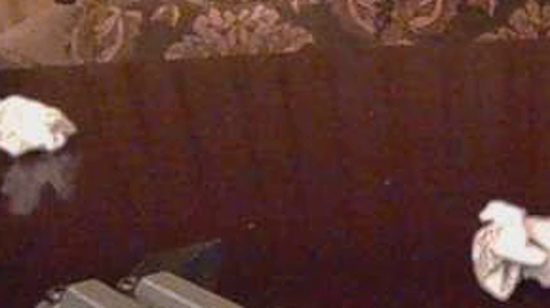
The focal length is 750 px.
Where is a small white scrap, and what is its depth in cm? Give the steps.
Position in the image: (19, 124)
Endpoints: (25, 98), (28, 151)
Size in the image = √((28 - 25)² + (151 - 98)²) = 53 px
True size ≈ 3.5 cm
Depth = focal length · true size / size in the image = 750 · 3.5 / 53 = 49.5 cm
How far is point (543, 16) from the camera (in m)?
1.446
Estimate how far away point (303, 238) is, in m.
0.370
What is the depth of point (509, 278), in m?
0.302
